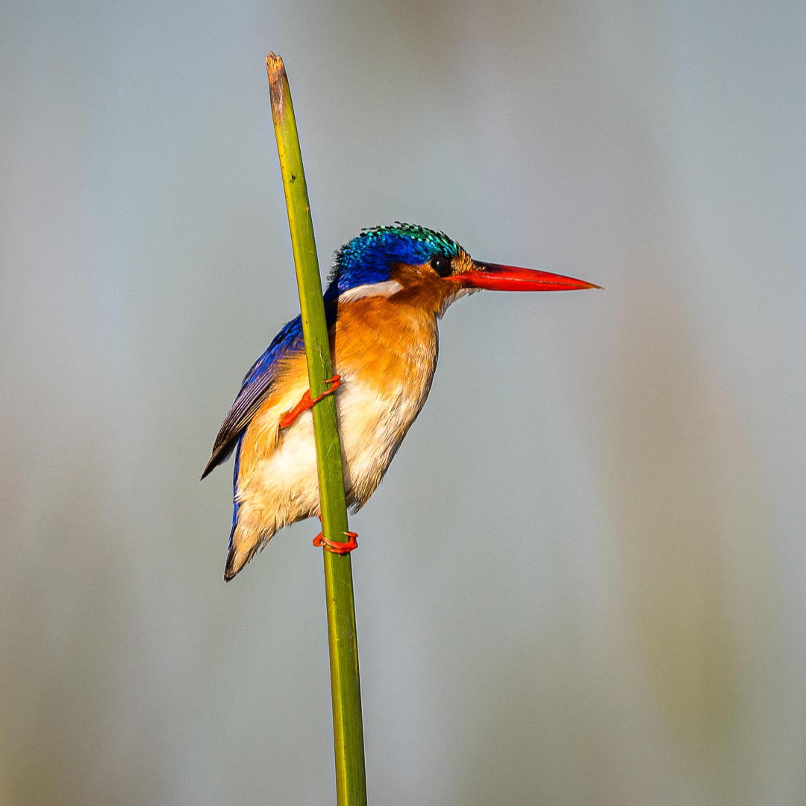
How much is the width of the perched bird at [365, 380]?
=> Approximately 3.6 centimeters
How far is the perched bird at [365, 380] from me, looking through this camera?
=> Approximately 21.9 centimeters
